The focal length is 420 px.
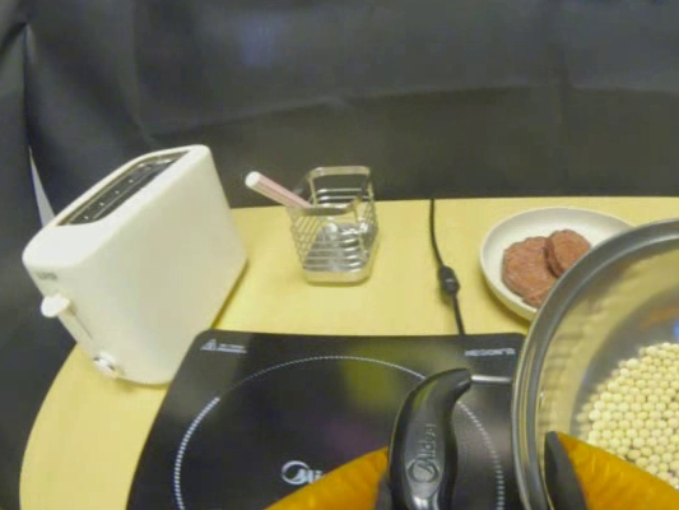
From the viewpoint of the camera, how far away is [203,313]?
399mm

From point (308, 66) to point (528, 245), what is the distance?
1.309 ft

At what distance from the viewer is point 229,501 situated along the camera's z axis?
0.203 metres

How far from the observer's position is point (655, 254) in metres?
0.167

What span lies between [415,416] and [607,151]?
0.578m

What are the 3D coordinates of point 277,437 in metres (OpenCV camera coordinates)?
(-0.050, 0.132, 0.243)

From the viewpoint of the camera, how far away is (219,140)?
2.002 feet

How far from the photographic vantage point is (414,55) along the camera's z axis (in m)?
0.482

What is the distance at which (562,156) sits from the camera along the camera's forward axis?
1.708ft

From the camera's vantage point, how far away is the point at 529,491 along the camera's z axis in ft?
0.301

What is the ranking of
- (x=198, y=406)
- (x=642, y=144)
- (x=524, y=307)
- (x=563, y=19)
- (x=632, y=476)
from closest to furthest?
1. (x=632, y=476)
2. (x=198, y=406)
3. (x=524, y=307)
4. (x=563, y=19)
5. (x=642, y=144)

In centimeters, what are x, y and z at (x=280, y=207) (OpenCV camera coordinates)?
(-9.7, -8.4, 65.3)

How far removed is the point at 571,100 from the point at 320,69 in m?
0.359

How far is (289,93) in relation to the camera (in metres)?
0.546

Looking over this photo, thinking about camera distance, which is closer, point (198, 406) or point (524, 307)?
point (198, 406)

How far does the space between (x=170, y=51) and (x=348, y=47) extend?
292 millimetres

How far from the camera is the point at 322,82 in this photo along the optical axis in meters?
0.528

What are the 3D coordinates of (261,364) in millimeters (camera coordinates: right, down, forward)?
(-64, 92, 301)

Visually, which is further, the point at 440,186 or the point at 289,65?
the point at 440,186

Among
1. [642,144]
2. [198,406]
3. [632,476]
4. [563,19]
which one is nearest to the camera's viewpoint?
[632,476]

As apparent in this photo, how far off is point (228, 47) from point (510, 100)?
41.9 centimetres

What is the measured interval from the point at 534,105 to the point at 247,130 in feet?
1.393
